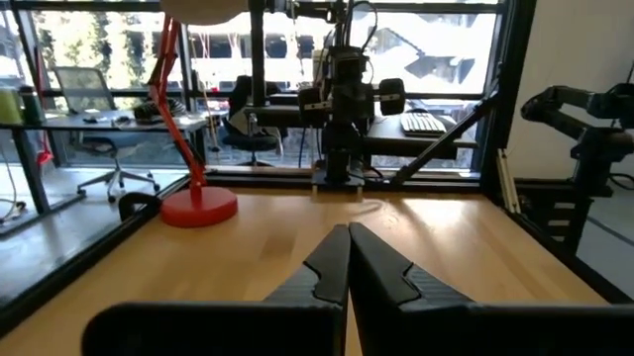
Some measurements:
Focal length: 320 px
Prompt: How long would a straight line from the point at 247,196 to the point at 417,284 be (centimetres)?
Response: 70.0 centimetres

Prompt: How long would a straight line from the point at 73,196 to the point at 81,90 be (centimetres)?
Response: 91.7 centimetres

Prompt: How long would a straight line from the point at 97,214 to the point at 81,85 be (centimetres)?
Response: 117.0 centimetres

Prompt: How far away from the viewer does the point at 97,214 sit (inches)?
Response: 98.4 inches

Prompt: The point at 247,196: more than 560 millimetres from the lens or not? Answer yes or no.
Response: yes

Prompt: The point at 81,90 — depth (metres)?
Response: 2.745 metres

